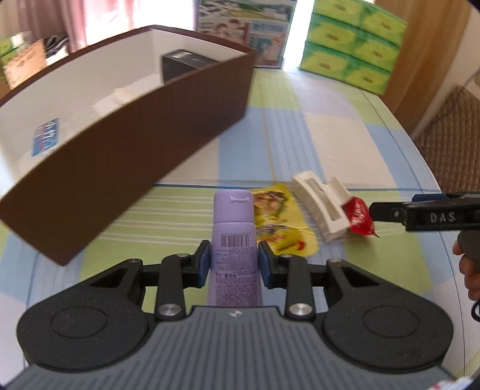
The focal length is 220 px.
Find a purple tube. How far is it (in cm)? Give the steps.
Position in the image: (234, 279)
Endpoints: (211, 248), (256, 248)
Size in pixels = 256 - 211 = 45 px
True size ~ 2.7 cm
Depth = focal length * true size / size in pixels = 220 * 2.7 / 45 = 13.2 cm
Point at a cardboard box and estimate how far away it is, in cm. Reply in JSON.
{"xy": [64, 194], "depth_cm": 14.4}
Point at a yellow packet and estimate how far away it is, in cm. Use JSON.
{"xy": [280, 225], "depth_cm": 22.7}
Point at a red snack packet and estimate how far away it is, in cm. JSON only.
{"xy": [355, 209], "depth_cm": 23.6}
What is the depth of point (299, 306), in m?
0.06
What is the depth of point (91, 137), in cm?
14.2
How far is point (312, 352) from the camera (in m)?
0.04
